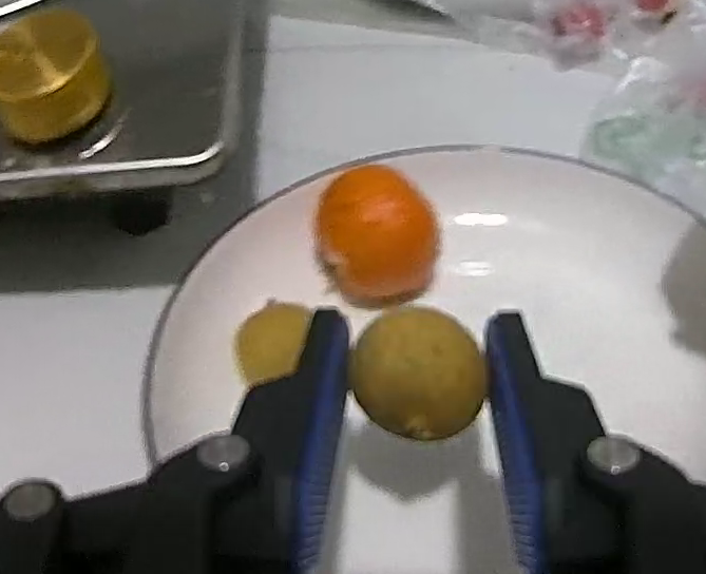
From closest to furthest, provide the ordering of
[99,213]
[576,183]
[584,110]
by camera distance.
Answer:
[576,183]
[99,213]
[584,110]

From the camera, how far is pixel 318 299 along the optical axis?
202 millimetres

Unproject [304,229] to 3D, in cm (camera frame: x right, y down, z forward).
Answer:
(-1.5, -1.8, 20.5)

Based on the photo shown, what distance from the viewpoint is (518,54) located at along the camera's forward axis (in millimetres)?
347

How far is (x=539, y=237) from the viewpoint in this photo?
0.214 metres

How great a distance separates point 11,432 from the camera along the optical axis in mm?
181

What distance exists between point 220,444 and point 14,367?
15.1 cm

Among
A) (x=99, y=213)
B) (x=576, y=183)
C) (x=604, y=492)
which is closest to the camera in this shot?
(x=604, y=492)

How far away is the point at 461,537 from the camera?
15.0 cm

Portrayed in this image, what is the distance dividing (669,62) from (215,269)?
22.3cm

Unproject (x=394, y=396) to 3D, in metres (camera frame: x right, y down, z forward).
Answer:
(0.007, 0.019, 0.112)

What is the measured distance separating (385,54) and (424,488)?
0.872 ft

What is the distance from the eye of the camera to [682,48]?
0.260 m

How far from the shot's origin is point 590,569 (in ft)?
0.230

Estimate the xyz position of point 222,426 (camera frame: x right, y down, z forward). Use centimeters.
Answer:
(-3.4, 3.7, 16.3)

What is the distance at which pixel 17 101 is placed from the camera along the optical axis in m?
0.156

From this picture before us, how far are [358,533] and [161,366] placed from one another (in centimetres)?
6.4

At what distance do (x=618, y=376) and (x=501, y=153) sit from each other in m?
0.087

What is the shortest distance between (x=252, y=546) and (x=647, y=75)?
0.271 m

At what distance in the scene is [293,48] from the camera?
1.190 feet

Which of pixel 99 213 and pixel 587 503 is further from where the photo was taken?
pixel 99 213

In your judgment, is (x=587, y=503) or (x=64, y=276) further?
(x=64, y=276)

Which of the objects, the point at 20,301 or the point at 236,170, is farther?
the point at 236,170
